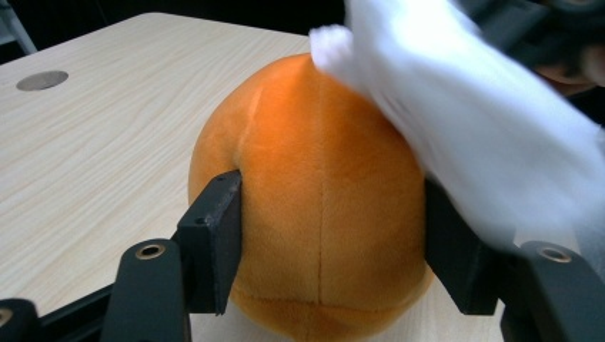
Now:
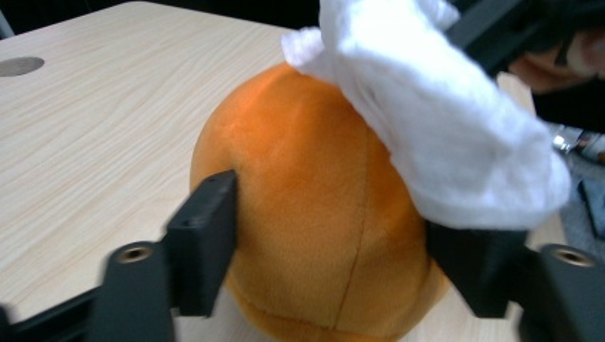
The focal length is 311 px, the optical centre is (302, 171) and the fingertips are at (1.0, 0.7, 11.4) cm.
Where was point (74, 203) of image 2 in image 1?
[102, 208]
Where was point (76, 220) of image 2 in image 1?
[104, 224]
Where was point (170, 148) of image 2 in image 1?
[188, 155]
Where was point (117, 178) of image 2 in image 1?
[140, 185]
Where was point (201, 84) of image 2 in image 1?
[216, 92]
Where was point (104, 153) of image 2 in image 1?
[127, 161]
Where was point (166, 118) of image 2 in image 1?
[183, 127]
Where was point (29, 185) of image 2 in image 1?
[60, 193]
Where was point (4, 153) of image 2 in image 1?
[37, 162]
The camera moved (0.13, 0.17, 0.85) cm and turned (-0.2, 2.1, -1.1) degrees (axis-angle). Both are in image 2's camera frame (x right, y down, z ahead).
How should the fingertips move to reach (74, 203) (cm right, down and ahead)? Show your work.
Same point in image 1: (102, 208)
Lens distortion: small
Without the rotation = (102, 208) rotated by (0.2, -2.1, 1.1) degrees = (85, 204)
Disparity in x = 85 - 74 = 11 px
Pixels from centre = 85 - 302 = -217 px
Depth = (focal length * move right - pixels from centre * move ahead) / disparity = (311 * 0.13 - (-217) * 0.85) / 11 = (40.43 - (-184.45)) / 11 = 224.88 / 11 = 20.4 cm
Right of the camera = (x - centre x) * depth / focal length = (74 - 302) * 20.4 / 311 = -15.0 cm
Down from the camera = (y - centre y) * depth / focal length = (203 - 171) * 20.4 / 311 = 2.1 cm
From the fingertips = (right, down, depth) - fingertips = (-15.0, 2.1, 20.4) - (1.0, 0.7, 11.4) = (-16.0, 1.4, 9.0) cm
Would closing now pinch that exact spot? no
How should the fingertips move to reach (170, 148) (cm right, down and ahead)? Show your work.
Same point in image 1: (188, 155)
Lens distortion: small
Without the rotation = (188, 155) rotated by (0.2, -2.1, 1.1) degrees = (175, 151)
Disparity in x = 175 - 170 = 5 px, too small to triangulate
Depth ≈ 24.2 cm
Right of the camera = (x - centre x) * depth / focal length = (170 - 302) * 24.2 / 311 = -10.3 cm
Down from the camera = (y - centre y) * depth / focal length = (148 - 171) * 24.2 / 311 = -1.8 cm
From the fingertips = (right, down, depth) - fingertips = (-10.3, -1.8, 24.2) - (1.0, 0.7, 11.4) = (-11.3, -2.5, 12.8) cm
Would closing now pinch that exact spot? no
